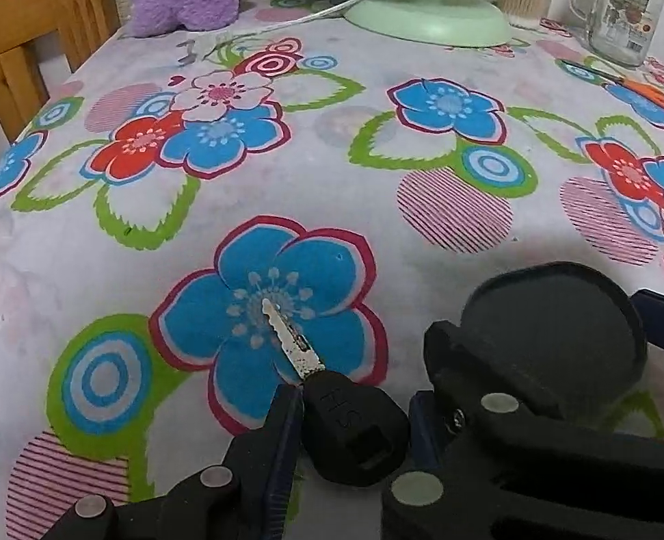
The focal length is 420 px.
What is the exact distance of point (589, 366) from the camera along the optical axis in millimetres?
109

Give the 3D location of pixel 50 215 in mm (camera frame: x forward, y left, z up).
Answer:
(188, 150, 31)

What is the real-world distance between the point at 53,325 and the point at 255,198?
106 millimetres

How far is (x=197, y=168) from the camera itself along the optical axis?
0.205 m

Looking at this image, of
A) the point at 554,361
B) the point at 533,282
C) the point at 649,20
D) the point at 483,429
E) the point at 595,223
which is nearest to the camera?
the point at 483,429

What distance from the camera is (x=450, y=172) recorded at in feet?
0.662

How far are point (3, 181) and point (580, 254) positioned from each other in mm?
340

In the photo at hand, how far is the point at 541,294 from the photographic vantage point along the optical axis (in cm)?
12.9

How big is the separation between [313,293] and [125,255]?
86mm

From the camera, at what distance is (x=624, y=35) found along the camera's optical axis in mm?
326

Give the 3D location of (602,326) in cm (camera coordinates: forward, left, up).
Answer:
(11.6, -8.8, -1.8)

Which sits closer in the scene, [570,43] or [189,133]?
[189,133]

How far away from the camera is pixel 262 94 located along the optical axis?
256 millimetres

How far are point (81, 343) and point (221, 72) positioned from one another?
0.741 feet

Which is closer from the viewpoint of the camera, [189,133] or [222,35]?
[189,133]

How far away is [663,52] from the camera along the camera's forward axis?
45.1cm

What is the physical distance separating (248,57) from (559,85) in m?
0.253

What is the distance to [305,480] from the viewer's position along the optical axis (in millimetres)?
113

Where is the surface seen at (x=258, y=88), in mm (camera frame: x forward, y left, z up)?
(262, 50, 122)

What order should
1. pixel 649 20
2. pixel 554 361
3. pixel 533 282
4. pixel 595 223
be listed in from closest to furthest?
pixel 554 361, pixel 533 282, pixel 595 223, pixel 649 20

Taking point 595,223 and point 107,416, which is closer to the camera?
point 107,416

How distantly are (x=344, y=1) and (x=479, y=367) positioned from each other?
444 millimetres

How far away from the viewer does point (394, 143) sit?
0.217 meters
